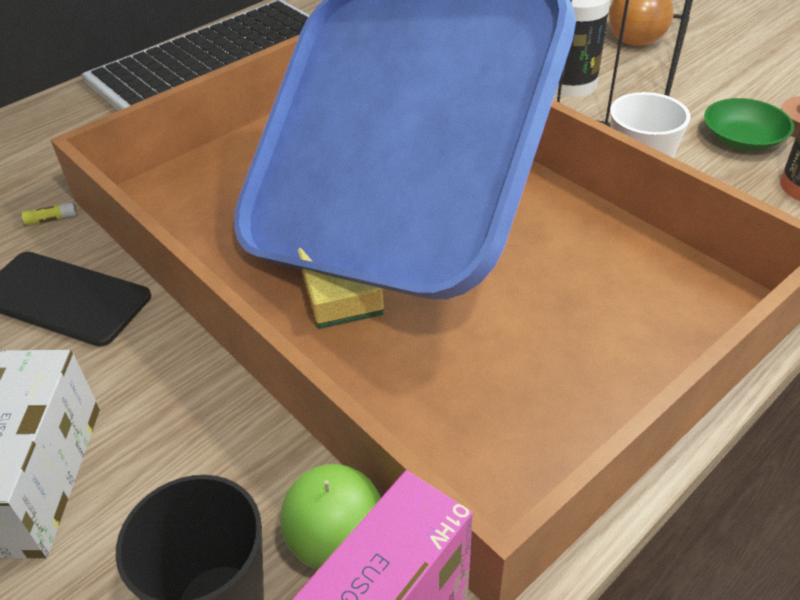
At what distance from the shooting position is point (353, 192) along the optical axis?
2.309 feet

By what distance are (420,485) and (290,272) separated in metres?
0.405

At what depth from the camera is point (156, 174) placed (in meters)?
0.863

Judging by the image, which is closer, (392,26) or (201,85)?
(392,26)

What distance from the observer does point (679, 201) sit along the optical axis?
73.7 centimetres

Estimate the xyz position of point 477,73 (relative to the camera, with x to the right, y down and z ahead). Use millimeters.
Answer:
(64, -187, 665)

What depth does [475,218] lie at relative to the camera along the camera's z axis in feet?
2.044

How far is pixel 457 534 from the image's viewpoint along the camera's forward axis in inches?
14.07

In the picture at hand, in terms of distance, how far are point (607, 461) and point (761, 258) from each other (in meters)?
0.301

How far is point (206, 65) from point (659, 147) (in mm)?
562

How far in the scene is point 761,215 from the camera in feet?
2.226

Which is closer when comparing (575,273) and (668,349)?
(668,349)

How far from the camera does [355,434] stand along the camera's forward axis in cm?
54.5

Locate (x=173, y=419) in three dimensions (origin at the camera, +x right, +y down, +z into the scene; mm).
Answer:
(-178, 94, 633)

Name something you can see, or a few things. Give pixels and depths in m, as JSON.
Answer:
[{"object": "tray", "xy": [404, 140], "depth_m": 0.688}, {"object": "phone", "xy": [69, 298], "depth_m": 0.723}]

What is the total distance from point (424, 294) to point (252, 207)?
0.780ft

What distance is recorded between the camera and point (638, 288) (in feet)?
2.350

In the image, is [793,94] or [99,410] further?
[793,94]
